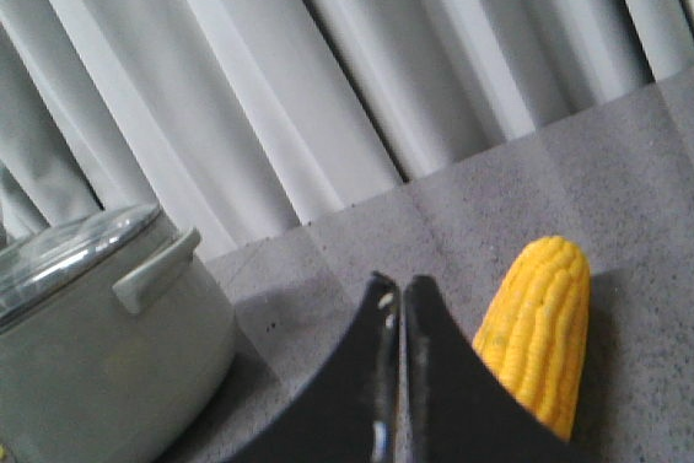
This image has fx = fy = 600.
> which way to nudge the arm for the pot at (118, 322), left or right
It's left for the pot at (118, 322).
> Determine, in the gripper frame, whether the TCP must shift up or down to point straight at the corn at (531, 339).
Shift down.
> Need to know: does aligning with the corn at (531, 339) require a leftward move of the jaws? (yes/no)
no
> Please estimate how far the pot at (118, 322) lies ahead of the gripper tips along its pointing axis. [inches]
Something like 8.7 in.
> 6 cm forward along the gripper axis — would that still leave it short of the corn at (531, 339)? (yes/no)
yes
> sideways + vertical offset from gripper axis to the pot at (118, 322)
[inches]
Move 6.7 in left and 6.2 in down.
